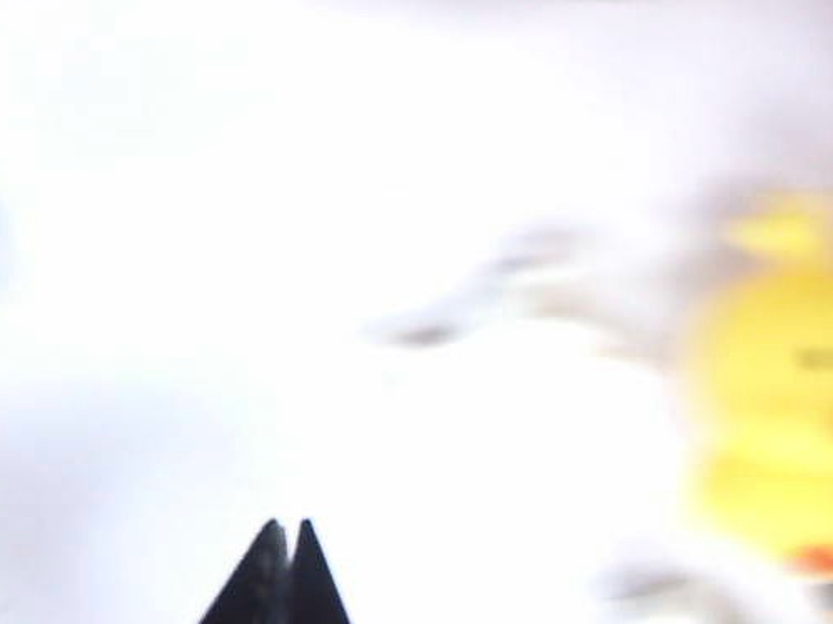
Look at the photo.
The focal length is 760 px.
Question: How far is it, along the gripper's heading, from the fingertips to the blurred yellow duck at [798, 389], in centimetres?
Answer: 5.3 cm

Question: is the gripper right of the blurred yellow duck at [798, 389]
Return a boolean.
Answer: False

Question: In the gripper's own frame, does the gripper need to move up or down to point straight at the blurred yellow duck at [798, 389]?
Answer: Down

